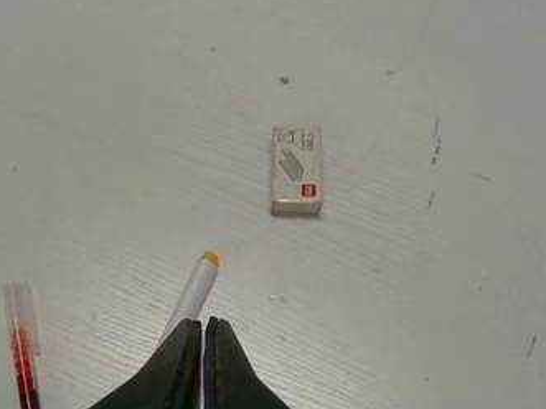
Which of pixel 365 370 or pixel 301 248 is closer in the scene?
pixel 365 370

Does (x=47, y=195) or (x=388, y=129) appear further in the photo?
(x=388, y=129)

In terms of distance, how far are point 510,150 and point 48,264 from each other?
0.301 metres

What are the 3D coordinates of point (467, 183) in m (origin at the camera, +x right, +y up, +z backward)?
(0.122, 0.012, -0.419)

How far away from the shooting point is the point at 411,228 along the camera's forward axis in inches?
15.78

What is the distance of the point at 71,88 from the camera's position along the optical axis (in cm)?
43.7

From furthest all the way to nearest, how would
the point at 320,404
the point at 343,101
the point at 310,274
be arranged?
the point at 343,101 > the point at 310,274 > the point at 320,404

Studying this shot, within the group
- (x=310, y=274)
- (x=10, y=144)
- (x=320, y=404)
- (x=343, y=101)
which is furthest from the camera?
(x=343, y=101)

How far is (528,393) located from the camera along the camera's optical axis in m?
0.355

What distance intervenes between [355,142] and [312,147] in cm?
3.8

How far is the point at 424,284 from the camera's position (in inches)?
15.09

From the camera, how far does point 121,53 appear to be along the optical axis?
0.454 m

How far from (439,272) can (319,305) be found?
76mm

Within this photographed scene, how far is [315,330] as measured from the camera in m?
0.365

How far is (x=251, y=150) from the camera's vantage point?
422mm

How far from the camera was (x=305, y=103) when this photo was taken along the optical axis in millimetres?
443

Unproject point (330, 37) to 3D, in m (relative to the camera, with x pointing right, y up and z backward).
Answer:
(0.040, 0.117, -0.472)

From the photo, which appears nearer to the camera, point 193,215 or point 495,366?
point 495,366

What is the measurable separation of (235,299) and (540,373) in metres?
0.176

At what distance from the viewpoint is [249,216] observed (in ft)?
1.305

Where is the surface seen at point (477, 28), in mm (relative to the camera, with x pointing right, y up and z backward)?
(145, 125, -483)

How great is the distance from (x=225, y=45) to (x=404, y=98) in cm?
12.9

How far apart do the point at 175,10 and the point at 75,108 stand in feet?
0.353
